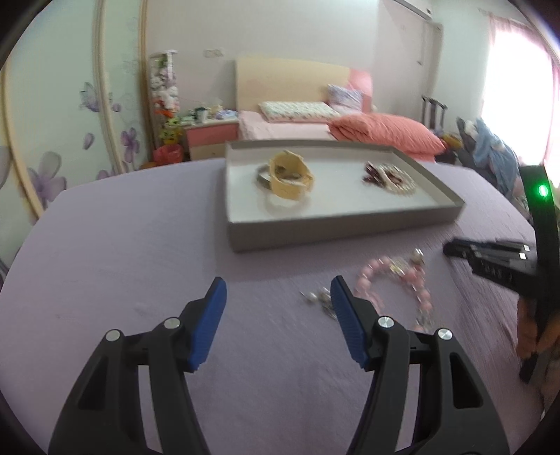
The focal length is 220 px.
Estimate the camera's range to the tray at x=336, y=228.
19.2 cm
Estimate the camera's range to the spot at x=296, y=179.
29.0 cm
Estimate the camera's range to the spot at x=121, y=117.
105.0 cm
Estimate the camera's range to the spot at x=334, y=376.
11.2 cm
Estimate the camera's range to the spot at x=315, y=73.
171.2 cm
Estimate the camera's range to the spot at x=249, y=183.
28.0 cm
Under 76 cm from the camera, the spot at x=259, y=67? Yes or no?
No
